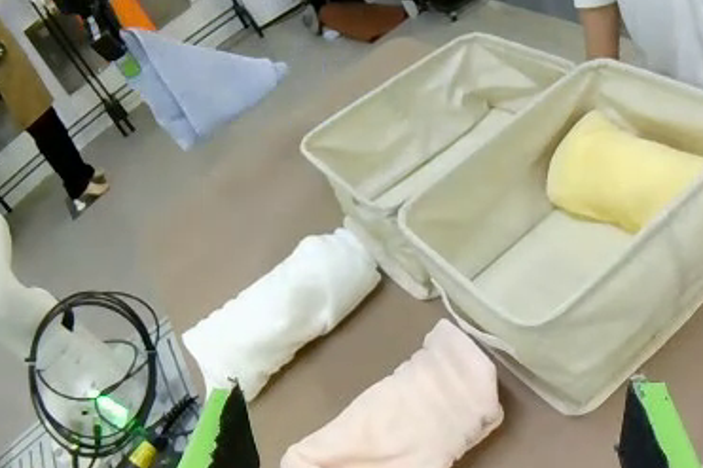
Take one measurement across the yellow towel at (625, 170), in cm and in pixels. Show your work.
Real span: about 9.0 cm
Edge pixels: (604, 221), (640, 137)
Span in pixels = sqrt((640 - 604)^2 + (221 - 137)^2) = 91 px
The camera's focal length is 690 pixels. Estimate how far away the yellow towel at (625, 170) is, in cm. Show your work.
Depth = focal length * real span / span in pixels = 690 * 9.0 / 91 = 68.2 cm
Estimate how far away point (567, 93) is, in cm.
69.5
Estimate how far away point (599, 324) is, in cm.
50.8
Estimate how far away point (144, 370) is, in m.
1.01
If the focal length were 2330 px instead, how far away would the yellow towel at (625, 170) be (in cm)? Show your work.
Depth = focal length * real span / span in pixels = 2330 * 9.0 / 91 = 230.4 cm
